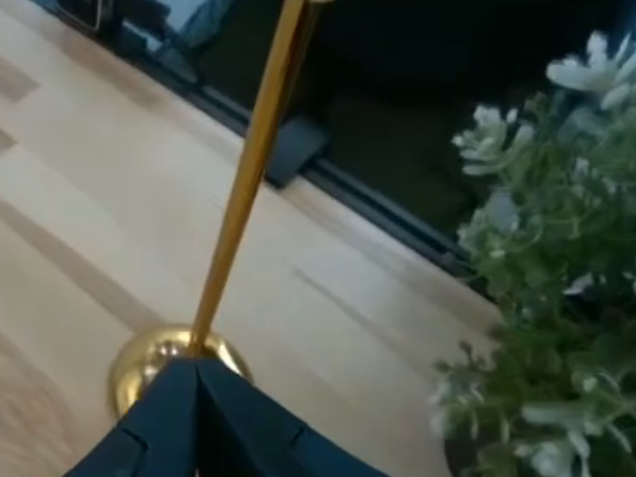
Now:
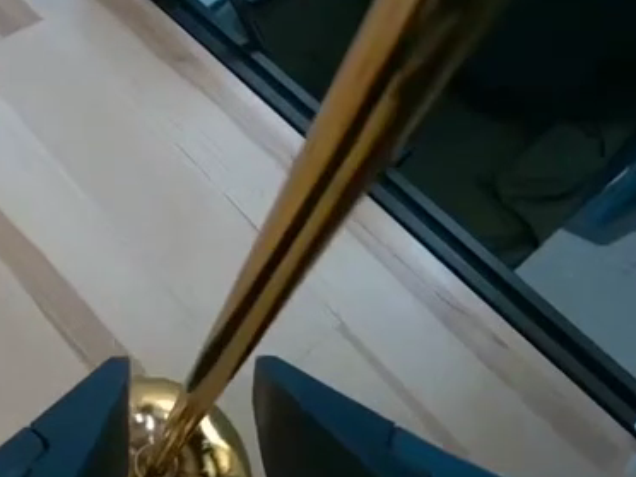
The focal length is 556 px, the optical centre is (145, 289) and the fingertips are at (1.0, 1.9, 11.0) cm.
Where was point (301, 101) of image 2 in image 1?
[243, 116]
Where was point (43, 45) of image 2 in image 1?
[45, 104]
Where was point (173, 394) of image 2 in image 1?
[187, 330]
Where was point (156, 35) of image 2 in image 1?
[128, 84]
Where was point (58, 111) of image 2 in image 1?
[68, 152]
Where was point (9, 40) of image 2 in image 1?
[19, 104]
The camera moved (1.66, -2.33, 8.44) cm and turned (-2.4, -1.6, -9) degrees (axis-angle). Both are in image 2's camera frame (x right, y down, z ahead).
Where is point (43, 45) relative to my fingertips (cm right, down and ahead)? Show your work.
Match in image 1: (45, 104)
Lens distortion: small
Without the rotation = (45, 104) rotated by (2.4, 1.6, 9) degrees = (92, 66)
Shift in x = 92 - 43 = 49 px
Pixels from centre = 92 - 145 = -53 px
Depth = (focal length * move right - pixels from centre * move ahead) / shift = (556 * 1.66 - (-53) * 8.44) / 49 = (922.96 - (-447.32)) / 49 = 1370.28 / 49 = 28.0 cm
Right of the camera = (x - centre x) * depth / focal length = (43 - 145) * 28.0 / 556 = -5.1 cm
Down from the camera = (y - centre y) * depth / focal length = (45 - 289) * 28.0 / 556 = -12.3 cm
Offset = (right, down, depth) - fingertips = (-5.1, -12.3, 28.0) - (1.0, 1.9, 11.0) = (-6.1, -14.2, 17.0) cm
Would closing now pinch that exact spot? no
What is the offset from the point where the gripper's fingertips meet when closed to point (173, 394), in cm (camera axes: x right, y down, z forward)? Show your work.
Match in image 1: (187, 330)
Lens distortion: small
Without the rotation = (187, 330) rotated by (2.4, 1.6, 9) degrees = (197, 314)
Shift in y = 314 - 394 = -80 px
Pixels from centre = 314 - 289 = 25 px
Depth = (focal length * move down - pixels from centre * move ahead) / shift = (556 * (-2.33) - 25 * 8.44) / (-80) = (-1295.48 - 211) / (-80) = -1506.48 / (-80) = 18.8 cm
Right of the camera = (x - centre x) * depth / focal length = (173 - 145) * 18.8 / 556 = 0.9 cm
Down from the camera = (y - centre y) * depth / focal length = (394 - 289) * 18.8 / 556 = 3.6 cm
Offset = (right, down, depth) - fingertips = (0.9, 3.6, 18.8) - (1.0, 1.9, 11.0) = (-0.1, 1.7, 7.8) cm
Would closing now pinch that exact spot? no
